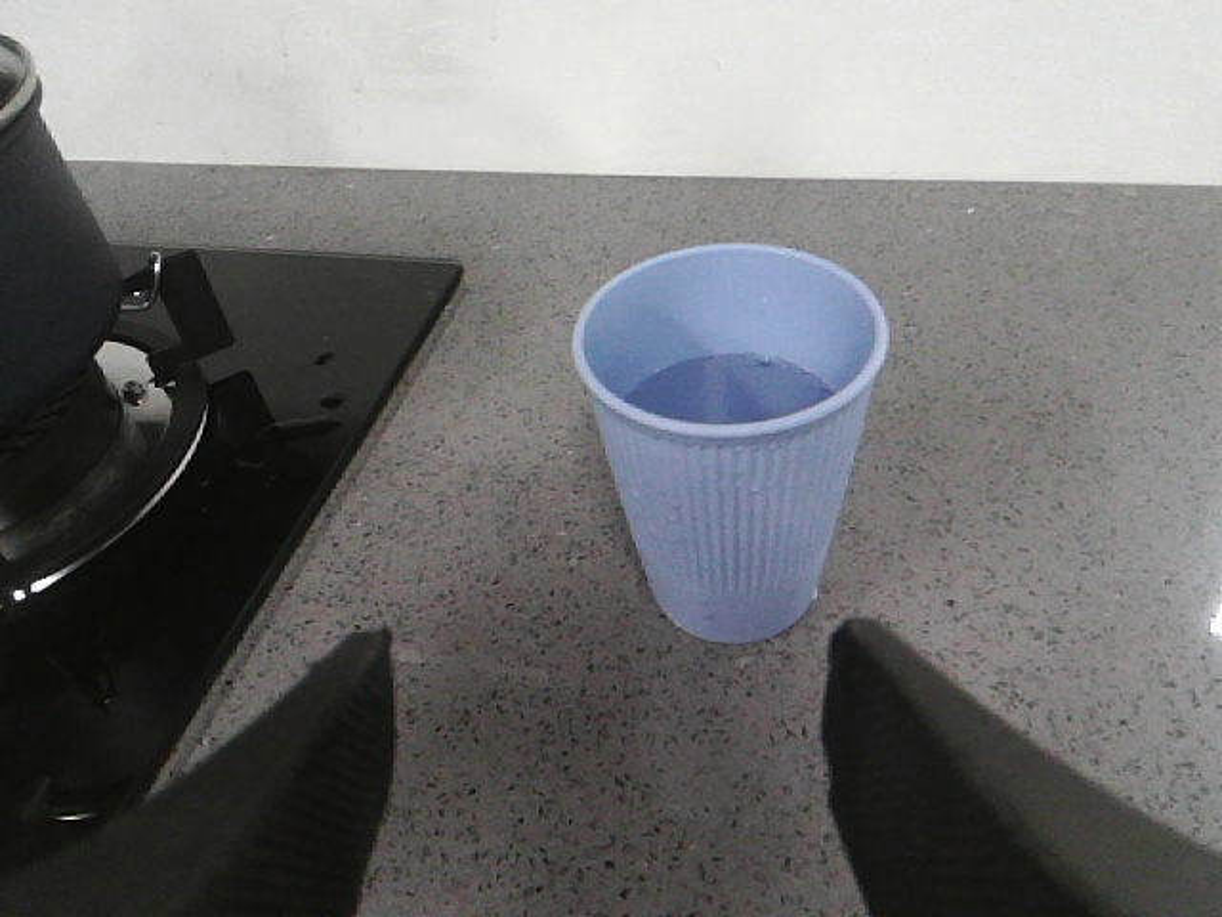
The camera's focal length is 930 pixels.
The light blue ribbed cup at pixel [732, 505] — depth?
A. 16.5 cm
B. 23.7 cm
B
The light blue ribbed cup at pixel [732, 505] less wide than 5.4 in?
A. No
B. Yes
B
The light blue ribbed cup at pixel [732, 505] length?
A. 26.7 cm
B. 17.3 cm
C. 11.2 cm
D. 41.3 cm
C
